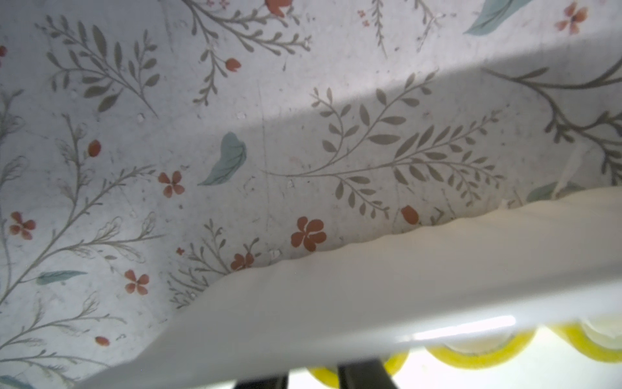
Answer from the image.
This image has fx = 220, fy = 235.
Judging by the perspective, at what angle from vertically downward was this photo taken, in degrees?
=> 11
